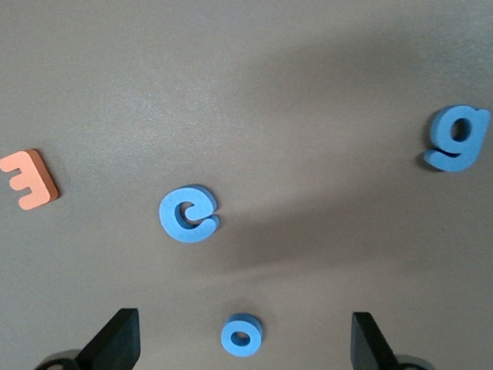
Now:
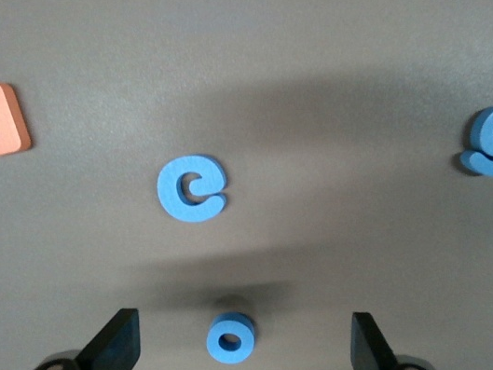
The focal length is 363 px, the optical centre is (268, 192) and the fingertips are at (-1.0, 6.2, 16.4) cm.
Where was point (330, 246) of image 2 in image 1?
[316, 250]
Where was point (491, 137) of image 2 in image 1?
[448, 136]
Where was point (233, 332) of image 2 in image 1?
[242, 330]
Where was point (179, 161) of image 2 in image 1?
[174, 194]
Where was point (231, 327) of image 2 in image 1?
[240, 326]
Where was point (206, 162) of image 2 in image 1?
[196, 192]
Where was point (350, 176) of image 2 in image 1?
[325, 185]
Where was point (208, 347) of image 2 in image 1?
[222, 342]
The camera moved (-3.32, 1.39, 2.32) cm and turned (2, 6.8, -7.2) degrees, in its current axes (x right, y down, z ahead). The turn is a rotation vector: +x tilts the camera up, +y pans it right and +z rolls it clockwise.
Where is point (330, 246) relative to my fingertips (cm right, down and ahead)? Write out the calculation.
In image 1: (316, 250)
Lens distortion: small
Without the rotation = (316, 250) rotated by (-2, -6.8, 7.2) degrees = (265, 265)
Parallax in x = 265 - 330 = -65 px
Pixels from centre = 265 - 268 = -3 px
Depth = (focal length × move right - pixels from centre × move ahead) / parallax = (363 × (-3.32) - (-3) × 2.32) / (-65) = (-1205.16 - (-6.96)) / (-65) = -1198.2 / (-65) = 18.4 cm
Right of the camera = (x - centre x) × depth / focal length = (330 - 268) × 18.4 / 363 = 3.1 cm
Down from the camera = (y - centre y) × depth / focal length = (246 - 192) × 18.4 / 363 = 2.7 cm
From the fingertips = (right, down, depth) - fingertips = (3.1, 2.7, 18.4) - (-1.0, 6.2, 16.4) = (4.1, -3.5, 2.0) cm
Between the fingers? no
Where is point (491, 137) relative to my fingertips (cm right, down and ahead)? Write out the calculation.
In image 1: (448, 136)
Lens distortion: small
Without the rotation = (448, 136) rotated by (-2, -6.8, 7.2) degrees = (401, 170)
Parallax in x = 401 - 491 = -90 px
Pixels from centre = 401 - 268 = 133 px
Depth = (focal length × move right - pixels from centre × move ahead) / parallax = (363 × (-3.32) - 133 × 2.32) / (-90) = (-1205.16 - 308.56) / (-90) = -1513.72 / (-90) = 16.8 cm
Right of the camera = (x - centre x) × depth / focal length = (491 - 268) × 16.8 / 363 = 10.3 cm
Down from the camera = (y - centre y) × depth / focal length = (137 - 192) × 16.8 / 363 = -2.5 cm
From the fingertips = (right, down, depth) - fingertips = (10.3, -2.5, 16.8) - (-1.0, 6.2, 16.4) = (11.3, -8.7, 0.4) cm
Between the fingers? no
